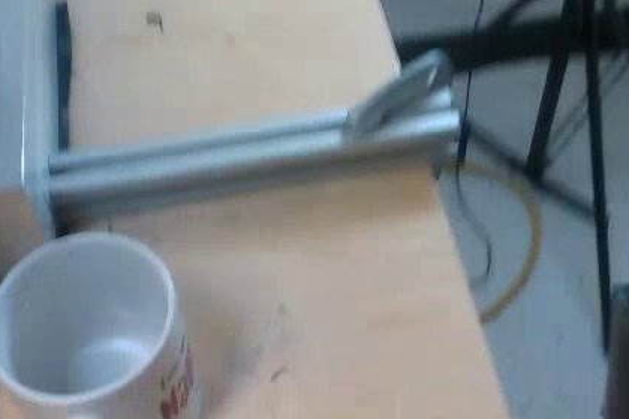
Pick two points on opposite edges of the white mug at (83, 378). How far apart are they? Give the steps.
Physical size ≈ 7.9 cm
Edges: (11, 396), (191, 352)
Apparent size = √((191 − 11)² + (396 − 352)²) = 185 px
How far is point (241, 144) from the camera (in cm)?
52.6
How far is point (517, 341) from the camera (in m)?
1.247
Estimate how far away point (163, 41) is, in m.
0.628
